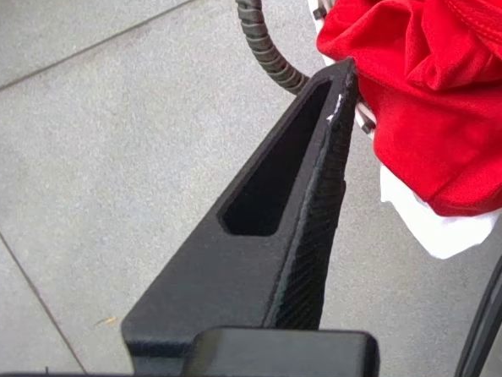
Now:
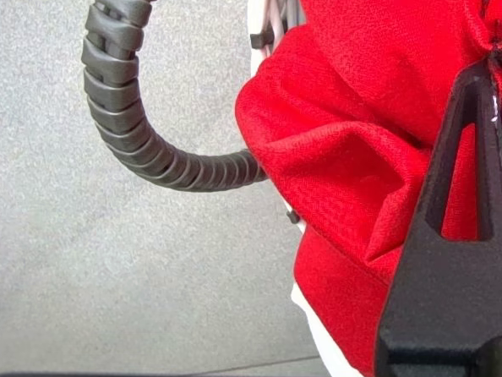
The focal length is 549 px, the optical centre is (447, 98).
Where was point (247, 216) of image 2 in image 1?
[349, 270]
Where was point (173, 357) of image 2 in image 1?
out of view
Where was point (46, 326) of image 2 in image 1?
out of view
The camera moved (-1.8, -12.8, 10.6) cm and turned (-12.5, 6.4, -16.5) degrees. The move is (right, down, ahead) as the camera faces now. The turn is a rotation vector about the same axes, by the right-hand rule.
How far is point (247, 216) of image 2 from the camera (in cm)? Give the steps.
In image 1: (349, 270)
Lens distortion: small
Corrected for the turn = (349, 270) rotated by (12.5, -6.4, 16.5) degrees = (262, 107)
Parallax in y = 107 - 216 = -109 px
Pixels from centre = 107 - 98 = 9 px
Depth = (focal length · move down - pixels from centre · move ahead) / parallax = (549 · (-12.8) - 9 · 10.6) / (-109) = (-7027.2 - 95.4) / (-109) = -7122.6 / (-109) = 65.3 cm
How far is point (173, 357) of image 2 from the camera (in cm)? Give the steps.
In image 1: out of view, so can't triangulate
Depth by eye ≈ 71.7 cm
